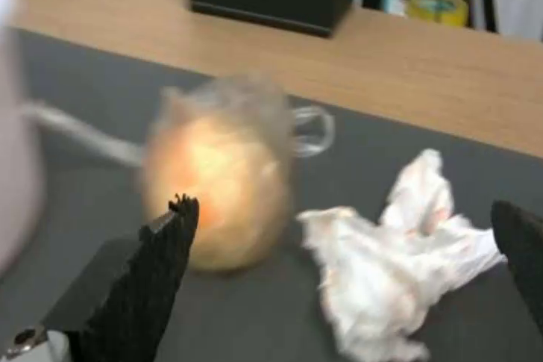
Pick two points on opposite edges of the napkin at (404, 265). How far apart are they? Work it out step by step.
Real span ≈ 8.1 cm
Edges: (322, 307), (477, 229)
Span in pixels = √((477 − 322)² + (307 − 229)²) = 174 px
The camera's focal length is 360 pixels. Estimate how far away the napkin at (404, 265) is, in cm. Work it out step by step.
Distance from the camera = focal length × real span ÷ span in pixels = 360 × 8.1 ÷ 174 = 16.8 cm
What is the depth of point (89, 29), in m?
0.397
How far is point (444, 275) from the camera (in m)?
0.169
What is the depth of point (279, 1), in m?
0.439
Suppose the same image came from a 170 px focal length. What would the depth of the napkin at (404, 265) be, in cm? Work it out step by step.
Distance from the camera = focal length × real span ÷ span in pixels = 170 × 8.1 ÷ 174 = 7.9 cm
